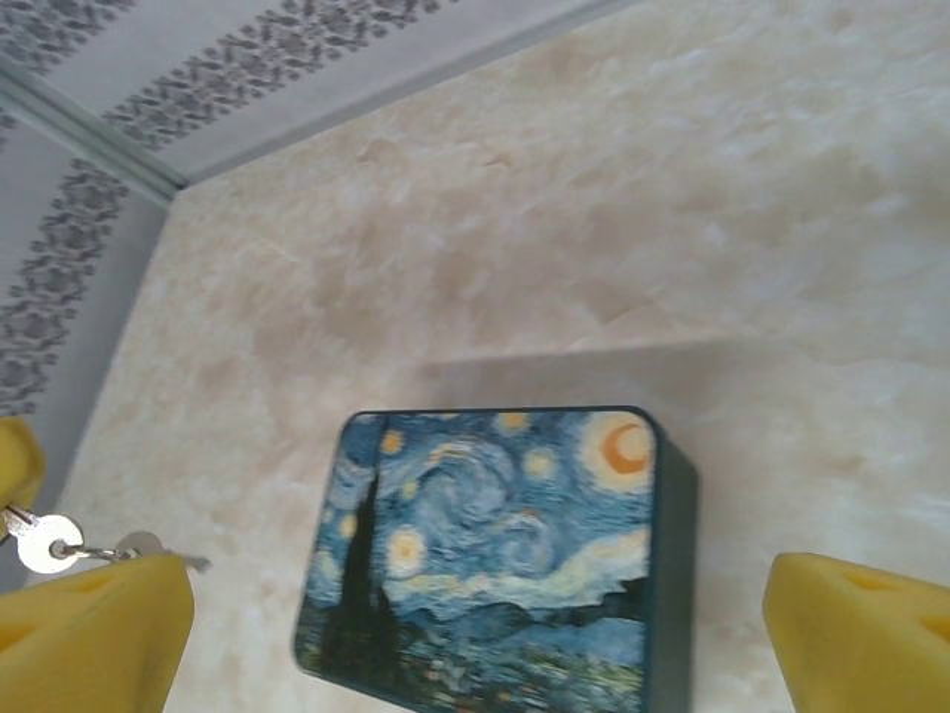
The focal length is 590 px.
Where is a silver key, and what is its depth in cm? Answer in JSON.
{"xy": [45, 534], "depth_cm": 16.4}
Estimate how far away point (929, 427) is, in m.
0.241
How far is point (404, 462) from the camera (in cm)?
28.7
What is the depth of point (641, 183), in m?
0.366
